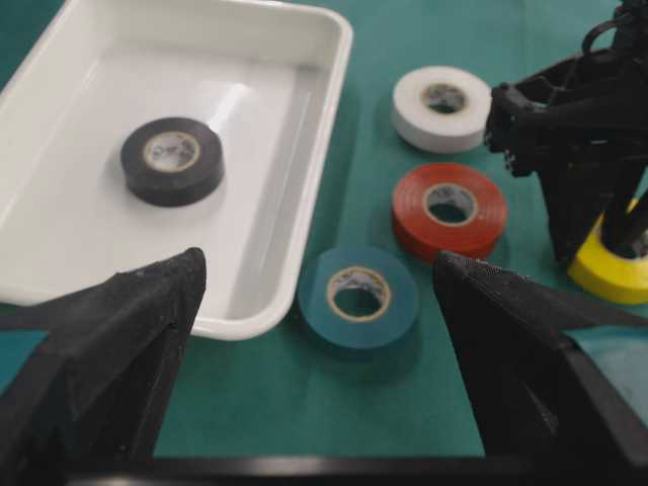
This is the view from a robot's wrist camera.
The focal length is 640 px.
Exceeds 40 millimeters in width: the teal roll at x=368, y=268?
yes

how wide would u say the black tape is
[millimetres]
63

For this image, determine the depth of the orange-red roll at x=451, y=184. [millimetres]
425

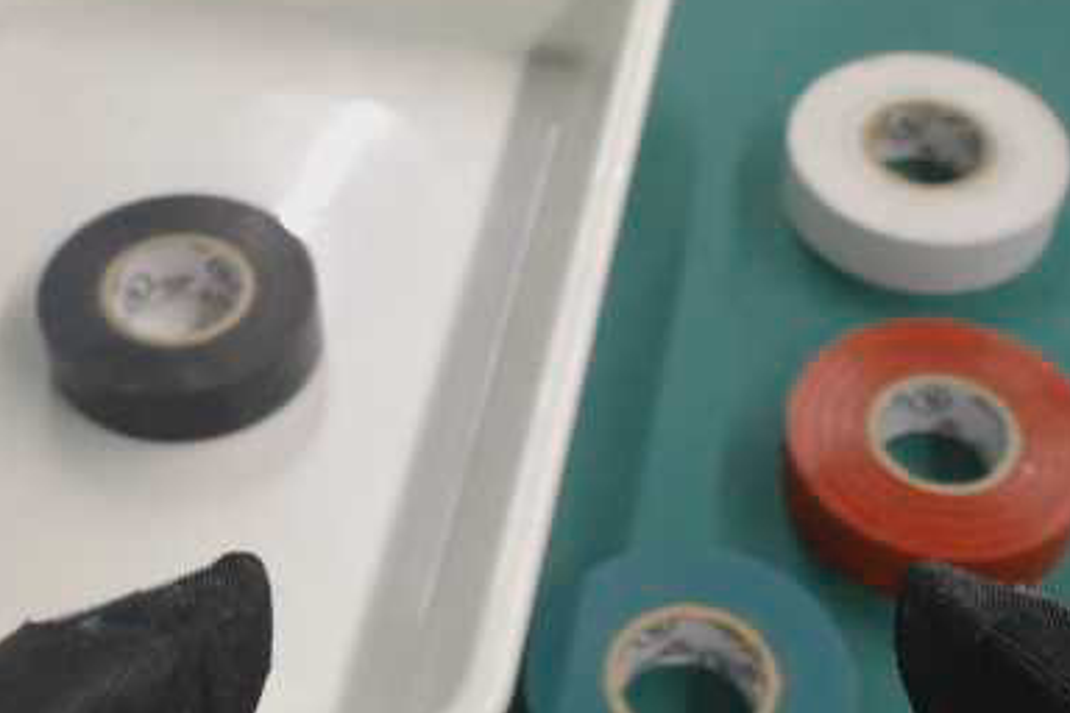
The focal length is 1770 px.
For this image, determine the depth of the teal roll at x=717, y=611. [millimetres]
379

